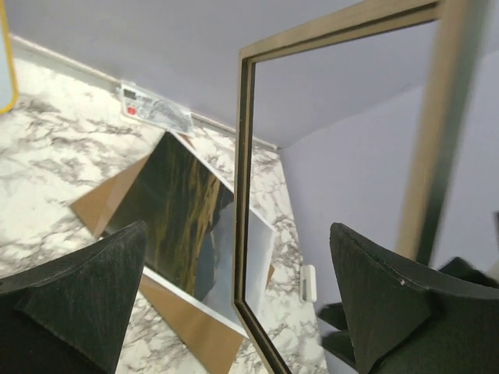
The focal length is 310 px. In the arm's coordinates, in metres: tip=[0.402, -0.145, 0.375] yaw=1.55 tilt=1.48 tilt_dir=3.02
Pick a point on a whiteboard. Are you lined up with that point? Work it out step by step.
Whiteboard: at (9, 93)
Spot straight below the gripper: (0, 314)
Error right in the picture: about -0.096 m (measured in the arm's xy plane; from this camera angle, the point appears right of the landing spot)
Error up in the picture: about 0.245 m
Picture right, in the arm's axes = (cos(yaw), sin(yaw)) = (cos(1.55), sin(1.55)) = (0.021, 1.000)
Picture up, in the arm's axes = (-sin(yaw), cos(yaw)) = (-1.000, 0.021)
Move = error right * picture right + error up * picture up = -0.096 * (0.021, 1.000) + 0.245 * (-1.000, 0.021) = (-0.247, -0.091) m
Target = tip + move = (0.402, -0.145) + (-0.247, -0.091) = (0.155, -0.236) m
Distance to move = sqrt((-0.247)^2 + (-0.091)^2) = 0.263 m
Lined up (within 0.02 m)? 0.263 >= 0.02, so no
